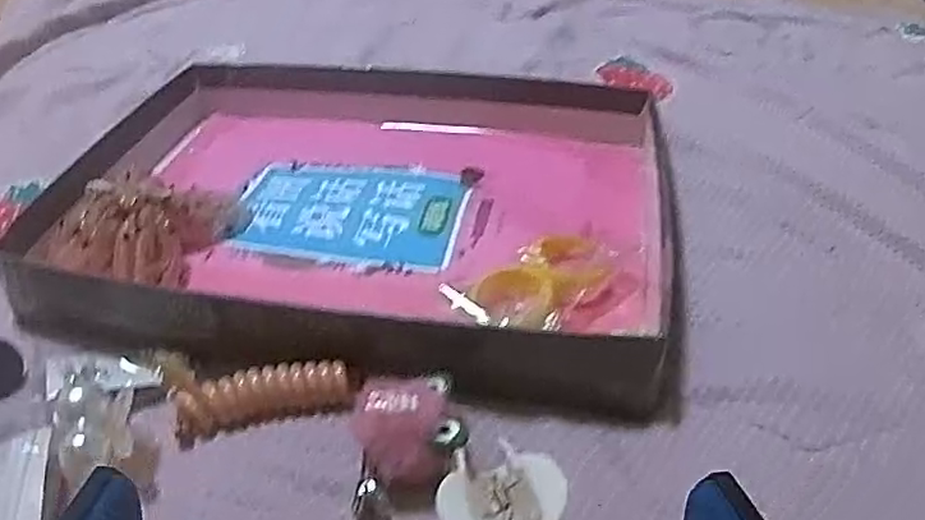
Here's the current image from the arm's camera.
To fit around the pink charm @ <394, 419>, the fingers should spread 3 cm.
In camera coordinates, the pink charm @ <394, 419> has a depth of 26 cm.
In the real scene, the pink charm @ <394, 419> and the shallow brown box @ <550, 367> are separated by 6 cm, point to point.
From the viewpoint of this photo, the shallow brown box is 29 cm away.
